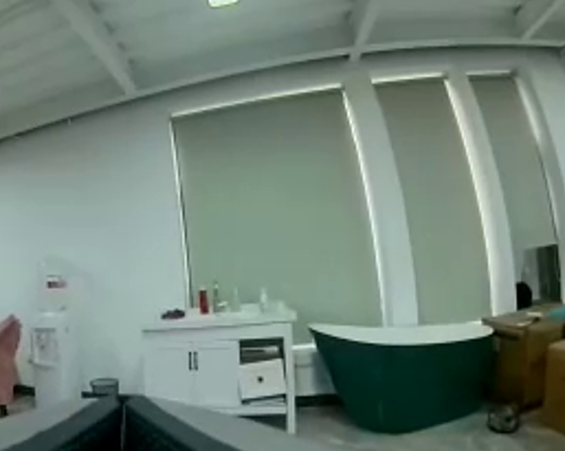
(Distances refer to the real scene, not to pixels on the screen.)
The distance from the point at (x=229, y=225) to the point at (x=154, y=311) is 0.93 metres.
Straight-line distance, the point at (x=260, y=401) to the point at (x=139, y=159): 2.12 metres.
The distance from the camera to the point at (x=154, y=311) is 2.50 metres.
